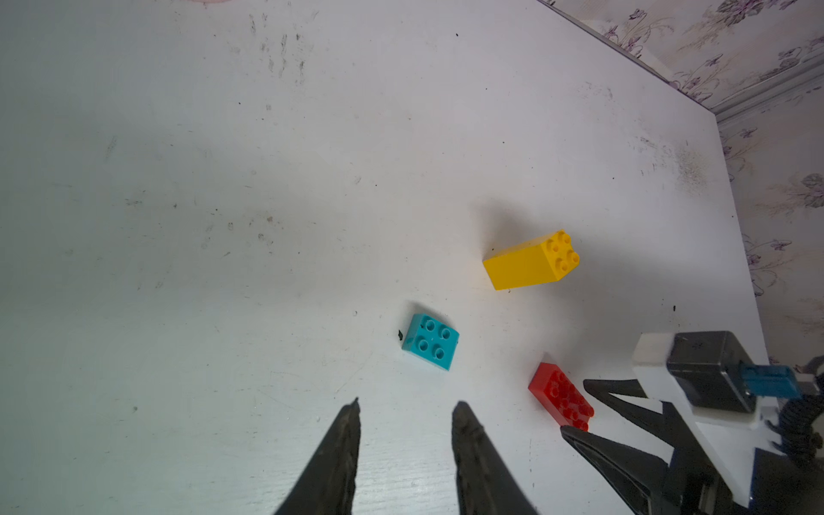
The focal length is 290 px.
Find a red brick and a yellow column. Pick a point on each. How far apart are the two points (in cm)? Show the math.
Red brick: pixel (561, 397), depth ≈ 28.6 cm
Yellow column: pixel (530, 261), depth ≈ 25.1 cm
Offset across the image ≈ 13.5 cm
Depth offset = 28.6 - 25.1 = 3.5 cm
Distance = sqrt(offset across the image^2 + depth offset^2) = sqrt(13.5^2 + 3.5^2) = 13.9 cm
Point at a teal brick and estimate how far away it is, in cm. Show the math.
Location: (430, 340)
Edge pixels: (408, 328), (455, 351)
Apparent size = sqrt((455 - 408)^2 + (351 - 328)^2) = 52 px
Physical size ≈ 4.6 cm
Distance from the camera = focal length * physical size / apparent size = 290 * 4.6 / 52 = 25.7 cm
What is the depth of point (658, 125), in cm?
51.6
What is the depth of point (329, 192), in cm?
25.5
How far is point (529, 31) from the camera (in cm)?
41.9
